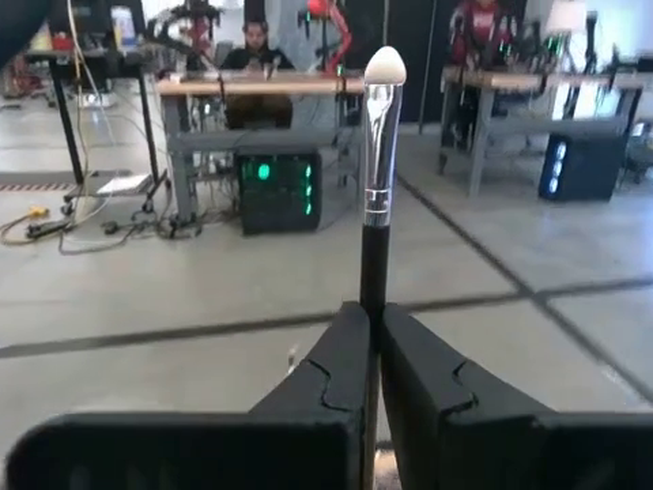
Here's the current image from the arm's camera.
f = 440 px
Depth reading at the slim makeup brush at (374,177)? Answer: 9 centimeters.
How far away from the viewer does the spot at pixel (94,227) sit? Answer: 273 centimeters.
How far is the spot at pixel (177,354) from me, looking through this camera? Answer: 167 centimeters.
please estimate depth for the spot at pixel (55,79) Answer: 266 centimeters.
Quick one: the spot at pixel (99,159) or the spot at pixel (172,116), which is farther out from the camera? Answer: The spot at pixel (99,159).
Find the depth of the spot at pixel (275,211). Answer: 265 centimeters.
Let me know the depth of the spot at pixel (61,233). Answer: 266 centimeters.
